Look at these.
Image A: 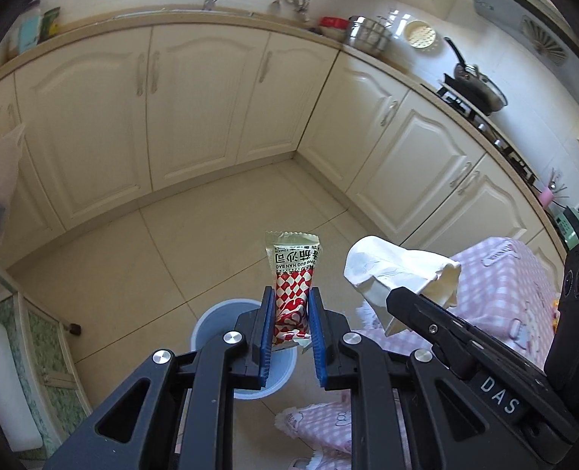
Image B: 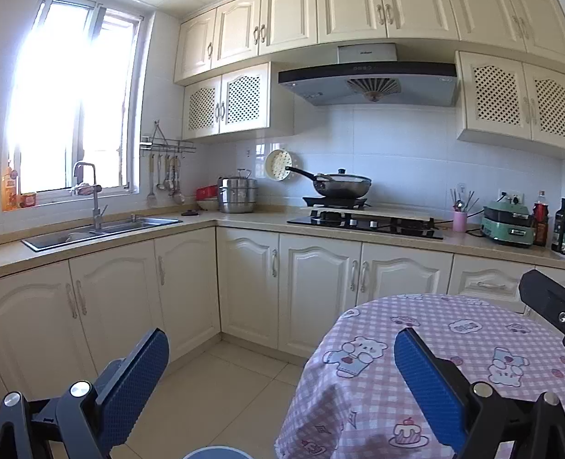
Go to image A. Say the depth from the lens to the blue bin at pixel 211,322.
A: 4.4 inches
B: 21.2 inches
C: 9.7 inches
B: 21.2 inches
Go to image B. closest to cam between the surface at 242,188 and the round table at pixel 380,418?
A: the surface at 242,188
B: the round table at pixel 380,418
B: the round table at pixel 380,418
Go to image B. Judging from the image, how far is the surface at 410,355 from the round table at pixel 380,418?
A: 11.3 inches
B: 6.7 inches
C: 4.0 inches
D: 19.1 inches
A: 11.3 inches
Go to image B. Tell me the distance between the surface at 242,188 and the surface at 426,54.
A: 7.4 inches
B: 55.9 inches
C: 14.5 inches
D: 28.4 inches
B: 55.9 inches
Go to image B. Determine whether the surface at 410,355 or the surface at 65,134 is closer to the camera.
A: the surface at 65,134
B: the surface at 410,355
B: the surface at 410,355
